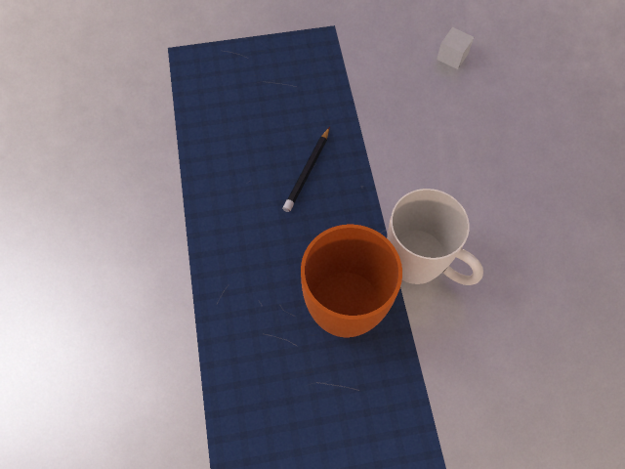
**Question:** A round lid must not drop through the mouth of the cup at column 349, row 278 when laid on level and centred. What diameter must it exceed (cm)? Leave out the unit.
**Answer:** 8.5

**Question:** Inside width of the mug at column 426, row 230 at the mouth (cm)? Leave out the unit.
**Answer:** 7.1

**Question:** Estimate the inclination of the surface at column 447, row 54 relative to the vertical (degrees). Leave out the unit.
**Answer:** 0

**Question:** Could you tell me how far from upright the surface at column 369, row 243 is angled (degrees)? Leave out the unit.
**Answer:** 2

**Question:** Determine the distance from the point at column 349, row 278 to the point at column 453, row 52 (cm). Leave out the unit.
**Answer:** 31.7

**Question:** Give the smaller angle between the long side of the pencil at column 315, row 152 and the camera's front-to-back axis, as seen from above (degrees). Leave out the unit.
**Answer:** 24

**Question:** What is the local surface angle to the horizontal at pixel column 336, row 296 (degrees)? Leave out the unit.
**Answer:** 0

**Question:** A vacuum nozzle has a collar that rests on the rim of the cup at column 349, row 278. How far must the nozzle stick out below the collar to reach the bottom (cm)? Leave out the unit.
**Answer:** 9.2

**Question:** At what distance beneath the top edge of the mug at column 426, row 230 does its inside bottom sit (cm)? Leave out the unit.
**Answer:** 7.9

